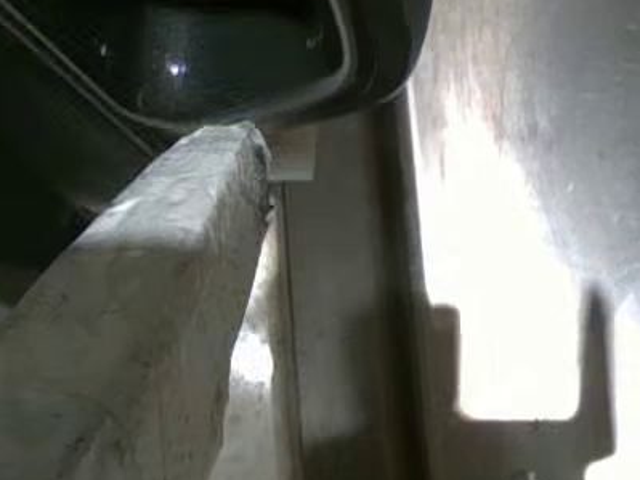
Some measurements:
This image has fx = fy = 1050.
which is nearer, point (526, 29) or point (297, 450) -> Point (297, 450).
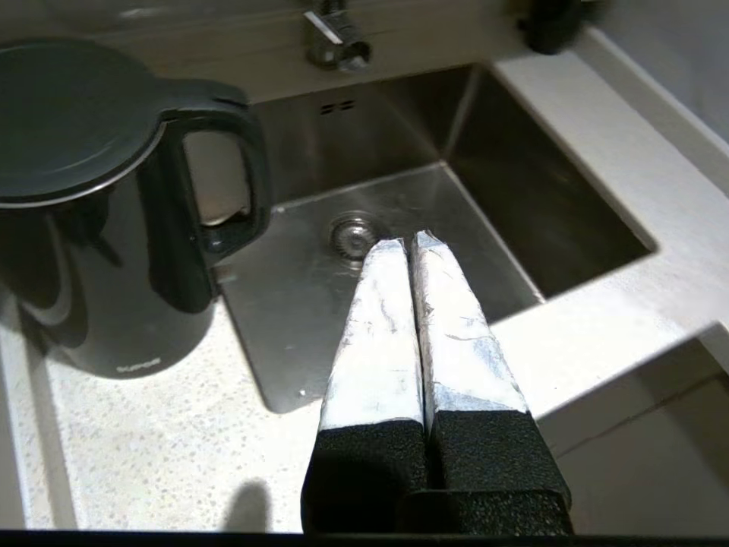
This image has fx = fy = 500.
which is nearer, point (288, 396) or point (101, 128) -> Point (101, 128).
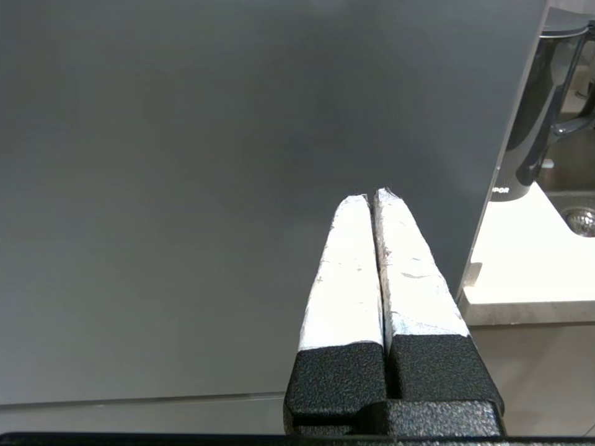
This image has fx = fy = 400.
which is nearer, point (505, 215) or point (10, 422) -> Point (10, 422).
